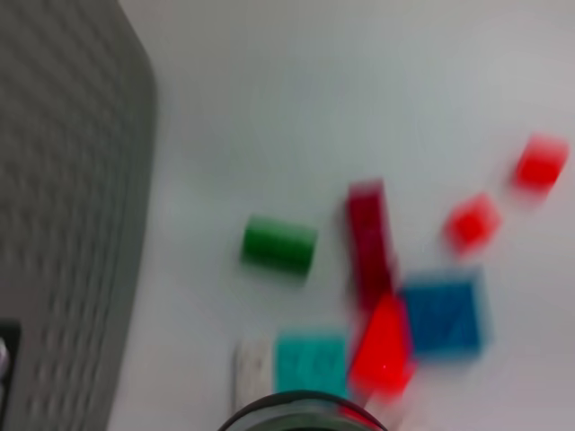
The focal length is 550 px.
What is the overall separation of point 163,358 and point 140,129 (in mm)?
100

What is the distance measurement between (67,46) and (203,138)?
9.7 cm

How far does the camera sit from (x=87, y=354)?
0.646 feet

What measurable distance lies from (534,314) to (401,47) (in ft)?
0.438

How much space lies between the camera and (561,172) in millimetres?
238

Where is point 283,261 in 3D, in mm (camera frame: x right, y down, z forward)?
(1, 18, 234)

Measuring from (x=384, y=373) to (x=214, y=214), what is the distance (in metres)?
0.102

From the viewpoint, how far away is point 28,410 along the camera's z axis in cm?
16.4

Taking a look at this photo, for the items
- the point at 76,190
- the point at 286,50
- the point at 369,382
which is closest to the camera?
the point at 76,190

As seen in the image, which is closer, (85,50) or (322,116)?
(85,50)

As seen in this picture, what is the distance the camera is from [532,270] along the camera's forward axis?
232mm

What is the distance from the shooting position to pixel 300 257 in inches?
9.08

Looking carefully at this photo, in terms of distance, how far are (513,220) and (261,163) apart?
0.113 meters

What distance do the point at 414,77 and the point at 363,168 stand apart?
0.049 meters

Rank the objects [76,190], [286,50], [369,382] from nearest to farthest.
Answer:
1. [76,190]
2. [369,382]
3. [286,50]

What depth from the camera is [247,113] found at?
0.262 metres

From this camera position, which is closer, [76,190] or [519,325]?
[76,190]

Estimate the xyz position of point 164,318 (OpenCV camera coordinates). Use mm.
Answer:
(-52, 45, 245)

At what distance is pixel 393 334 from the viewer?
0.225m

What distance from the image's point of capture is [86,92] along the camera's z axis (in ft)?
0.604

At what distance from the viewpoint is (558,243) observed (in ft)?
0.764

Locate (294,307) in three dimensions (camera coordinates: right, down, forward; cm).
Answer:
(0.6, 3.9, 24.0)
